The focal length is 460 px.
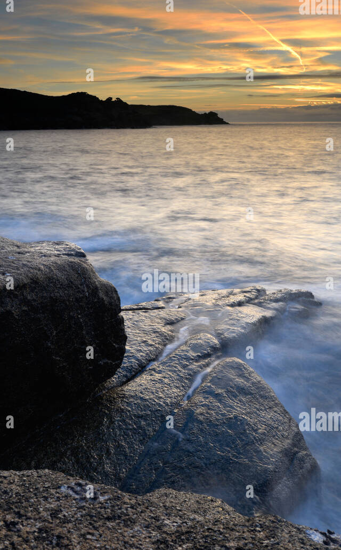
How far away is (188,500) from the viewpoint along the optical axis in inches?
96.2

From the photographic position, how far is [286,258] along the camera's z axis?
10445 millimetres

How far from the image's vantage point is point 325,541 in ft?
6.85

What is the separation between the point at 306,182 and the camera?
24.7 m

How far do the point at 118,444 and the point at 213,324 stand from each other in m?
2.28

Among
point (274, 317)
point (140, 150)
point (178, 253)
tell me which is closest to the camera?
point (274, 317)

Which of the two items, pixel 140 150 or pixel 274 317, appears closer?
pixel 274 317

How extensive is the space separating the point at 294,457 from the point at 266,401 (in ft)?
1.68

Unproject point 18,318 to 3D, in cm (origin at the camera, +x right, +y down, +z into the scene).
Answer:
(-90, 26, 270)

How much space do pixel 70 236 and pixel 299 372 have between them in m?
8.35

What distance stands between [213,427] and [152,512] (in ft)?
4.37

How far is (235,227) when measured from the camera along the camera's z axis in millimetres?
13542

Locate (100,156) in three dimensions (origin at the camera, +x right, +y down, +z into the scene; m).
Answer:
(-5.63, -9.43, 37.82)

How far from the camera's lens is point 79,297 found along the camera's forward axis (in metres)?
3.19

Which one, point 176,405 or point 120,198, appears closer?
point 176,405

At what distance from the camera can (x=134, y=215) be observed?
15.2m

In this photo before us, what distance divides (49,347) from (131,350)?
1335 mm

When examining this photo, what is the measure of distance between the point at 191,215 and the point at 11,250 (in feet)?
40.1

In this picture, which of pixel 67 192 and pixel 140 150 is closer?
pixel 67 192

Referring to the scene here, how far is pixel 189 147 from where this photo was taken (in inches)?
2189

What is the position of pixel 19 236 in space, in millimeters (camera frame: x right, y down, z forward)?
(-4002, -1014, 12318)

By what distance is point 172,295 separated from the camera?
21.1 feet

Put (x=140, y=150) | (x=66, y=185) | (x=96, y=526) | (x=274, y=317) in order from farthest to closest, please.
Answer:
(x=140, y=150) → (x=66, y=185) → (x=274, y=317) → (x=96, y=526)
